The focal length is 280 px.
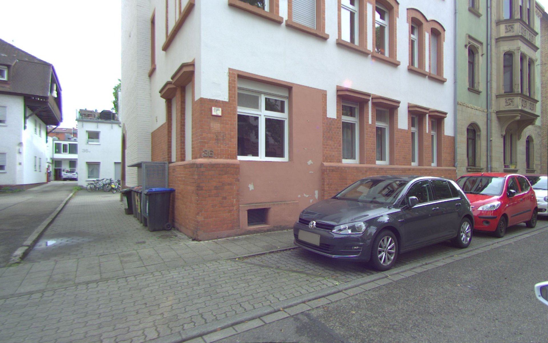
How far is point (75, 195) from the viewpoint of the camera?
17.7 meters

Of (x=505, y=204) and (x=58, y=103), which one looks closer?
(x=505, y=204)

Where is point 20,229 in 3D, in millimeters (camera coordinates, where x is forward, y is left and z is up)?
(6571, 5981, -1264)

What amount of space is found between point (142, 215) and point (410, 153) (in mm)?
10089

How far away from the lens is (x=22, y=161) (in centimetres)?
2295

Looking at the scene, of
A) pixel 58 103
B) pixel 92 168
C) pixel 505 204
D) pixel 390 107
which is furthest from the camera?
pixel 58 103

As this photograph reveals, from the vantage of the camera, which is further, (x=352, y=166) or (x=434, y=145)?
(x=434, y=145)

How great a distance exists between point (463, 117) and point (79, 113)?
32.7 m

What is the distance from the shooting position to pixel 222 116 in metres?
6.42

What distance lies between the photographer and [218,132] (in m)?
6.38

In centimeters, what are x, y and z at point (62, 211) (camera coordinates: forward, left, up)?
(1027, 780, -134)

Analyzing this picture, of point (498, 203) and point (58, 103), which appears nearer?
point (498, 203)

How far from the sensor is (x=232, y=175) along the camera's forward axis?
6472mm

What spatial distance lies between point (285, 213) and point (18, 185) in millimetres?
25580

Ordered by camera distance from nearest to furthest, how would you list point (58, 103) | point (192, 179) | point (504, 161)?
point (192, 179) → point (504, 161) → point (58, 103)

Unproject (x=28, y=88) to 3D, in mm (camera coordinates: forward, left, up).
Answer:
(22454, 19807, 6528)

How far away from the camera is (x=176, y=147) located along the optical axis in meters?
7.54

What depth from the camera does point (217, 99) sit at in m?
6.36

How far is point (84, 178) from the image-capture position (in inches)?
1095

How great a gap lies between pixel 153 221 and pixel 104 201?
310 inches

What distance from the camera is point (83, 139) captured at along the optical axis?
91.2ft

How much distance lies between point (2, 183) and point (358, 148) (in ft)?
88.1

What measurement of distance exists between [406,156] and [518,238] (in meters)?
4.63
